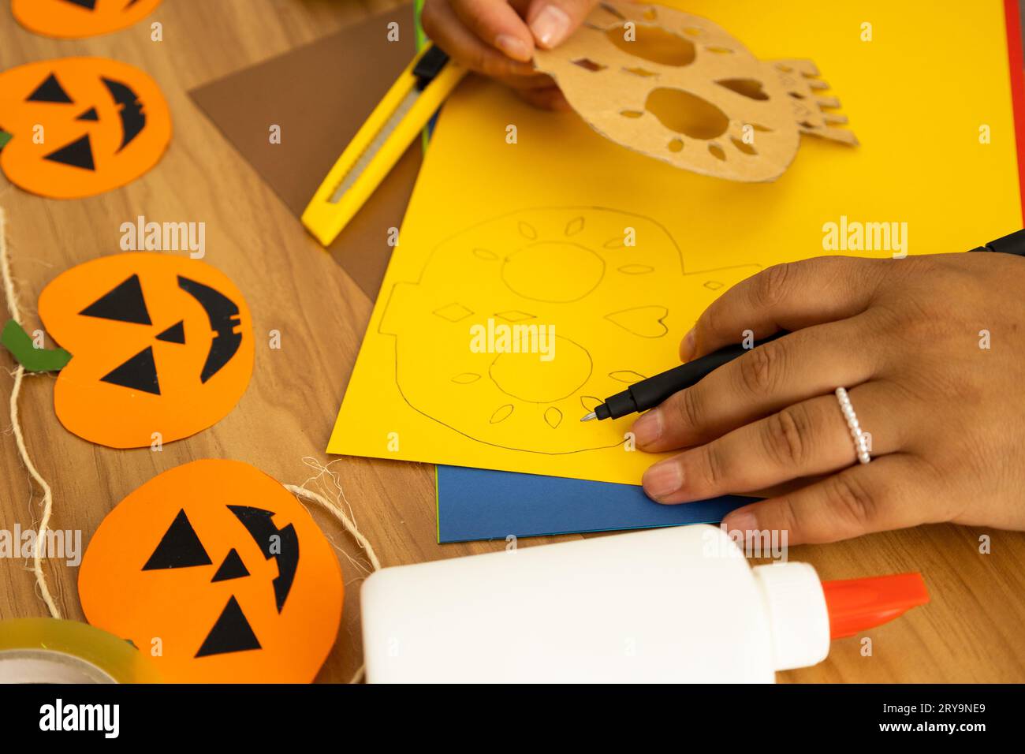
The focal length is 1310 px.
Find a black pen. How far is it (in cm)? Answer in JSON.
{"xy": [669, 382], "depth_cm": 50.5}
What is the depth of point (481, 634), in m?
0.40
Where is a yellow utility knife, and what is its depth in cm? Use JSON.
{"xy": [380, 143], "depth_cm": 59.6}
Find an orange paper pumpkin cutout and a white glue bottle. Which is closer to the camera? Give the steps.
Orange paper pumpkin cutout: at (215, 576), depth ≈ 47.3 cm
White glue bottle: at (615, 614), depth ≈ 40.6 cm
Depths: 40.6 < 47.3
Answer: white glue bottle
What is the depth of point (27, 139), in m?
0.60
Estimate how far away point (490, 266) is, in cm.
55.7
